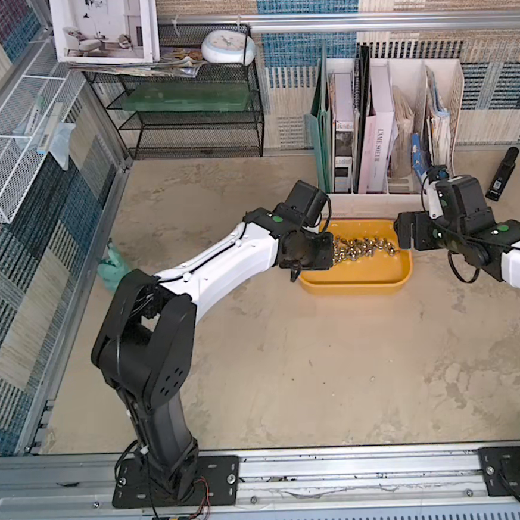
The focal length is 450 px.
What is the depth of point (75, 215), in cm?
104.8
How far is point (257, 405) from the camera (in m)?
0.83
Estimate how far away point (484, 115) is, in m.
1.20
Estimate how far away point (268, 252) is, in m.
0.63
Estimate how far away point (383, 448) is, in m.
0.78
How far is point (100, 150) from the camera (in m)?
1.17
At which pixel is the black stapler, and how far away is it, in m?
(506, 168), 1.133 m
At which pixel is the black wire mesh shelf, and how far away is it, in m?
(187, 104), 0.955 m
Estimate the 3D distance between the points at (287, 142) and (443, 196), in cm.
63.6
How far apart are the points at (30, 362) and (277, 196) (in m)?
0.61
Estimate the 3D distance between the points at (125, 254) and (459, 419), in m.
0.78
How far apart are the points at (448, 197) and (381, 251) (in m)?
0.37
